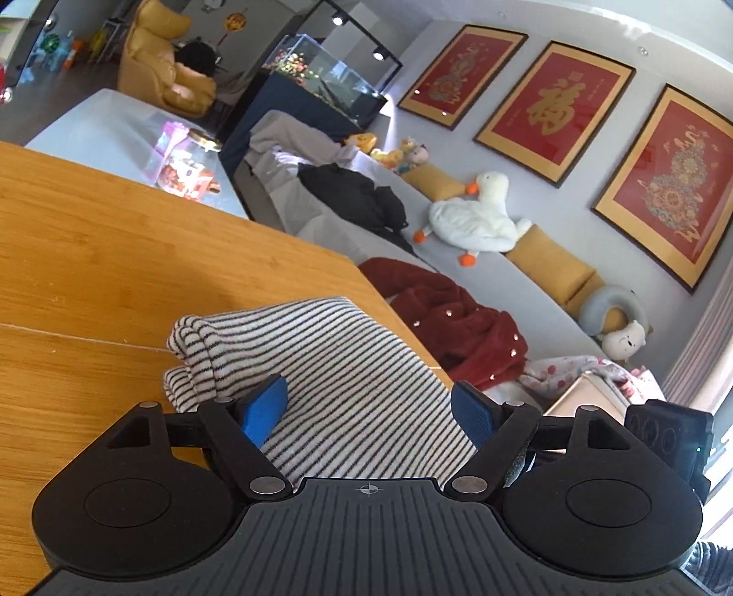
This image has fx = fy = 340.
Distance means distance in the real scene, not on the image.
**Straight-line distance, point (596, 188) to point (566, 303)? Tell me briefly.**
As the crow flies, point (596, 188) to point (566, 303) is 67 centimetres.

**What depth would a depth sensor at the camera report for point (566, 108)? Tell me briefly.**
The range from the camera to point (566, 108) is 157 centimetres.

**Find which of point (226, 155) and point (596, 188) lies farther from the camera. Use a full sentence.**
Between point (226, 155) and point (596, 188), the object deeper in the scene is point (226, 155).

